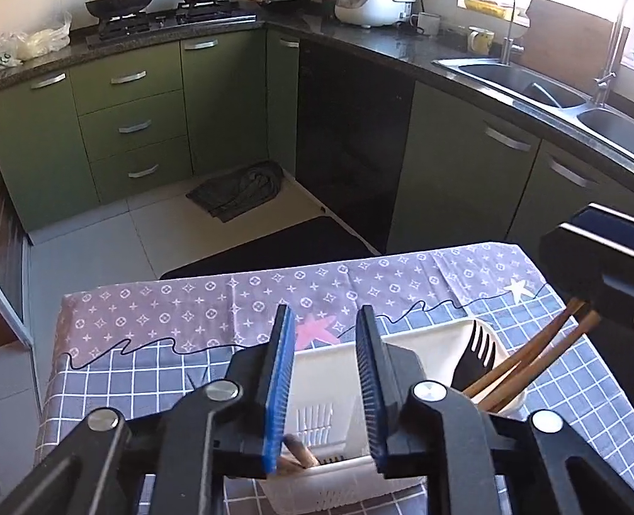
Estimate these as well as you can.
Q1. The point at 477,118 vs the point at 471,69, which is nearer the lens?
A1. point at 477,118

Q2. How distant is the point at 268,151 from the point at 213,83 in cm? Leave out the unit.
A2. 50.8

Q3. Distance of the point at 437,162 from the lens in cm? Leave out the unit.
A3. 101.4

Q4. The point at 268,151 — depth in cm? Leave out the unit.
A4. 193.4

Q5. Distance, the point at 13,182 to the point at 477,118 in cm? Leave out the unit.
A5. 171.1

Q6. Say the depth of the point at 495,294. I need it in cm. Leave out the unit.
A6. 43.6

Q7. What's the distance to the point at 213,83 from the camera position in cm? Leave out the unit.
A7. 151.4

Q8. What's the distance from my viewpoint to the point at 13,182 in cm? Leave out the unit.
A8. 123.3

